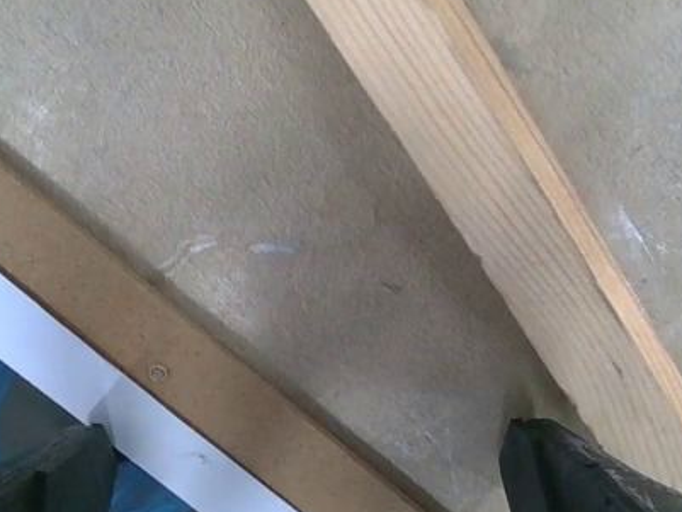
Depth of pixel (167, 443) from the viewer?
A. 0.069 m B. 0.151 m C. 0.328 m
B. 0.151 m

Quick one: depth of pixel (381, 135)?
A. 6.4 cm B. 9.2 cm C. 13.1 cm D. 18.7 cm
C. 13.1 cm

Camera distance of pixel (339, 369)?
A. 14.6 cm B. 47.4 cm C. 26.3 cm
A. 14.6 cm

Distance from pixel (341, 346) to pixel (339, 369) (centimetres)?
0.5 cm

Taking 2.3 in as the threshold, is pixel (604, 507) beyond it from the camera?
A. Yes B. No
A. Yes

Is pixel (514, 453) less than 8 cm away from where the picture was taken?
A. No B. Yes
A. No

